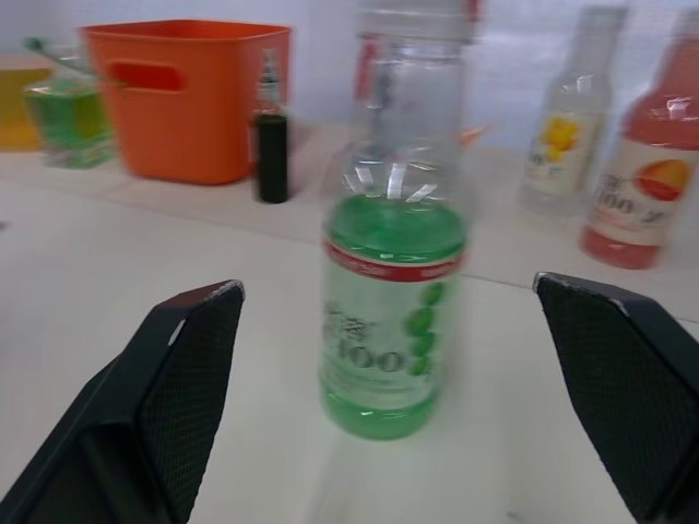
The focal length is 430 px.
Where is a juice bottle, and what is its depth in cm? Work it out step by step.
Position in the image: (394, 242)
Endpoints: (328, 216), (462, 220)
Apparent size = √((462 − 328)² + (220 − 216)²) = 134 px
Physical size ≈ 5.4 cm
Distance = focal length × physical size / apparent size = 430 × 5.4 / 134 = 17.3 cm
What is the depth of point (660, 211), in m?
0.335
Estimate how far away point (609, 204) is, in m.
0.363
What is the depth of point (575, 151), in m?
0.415
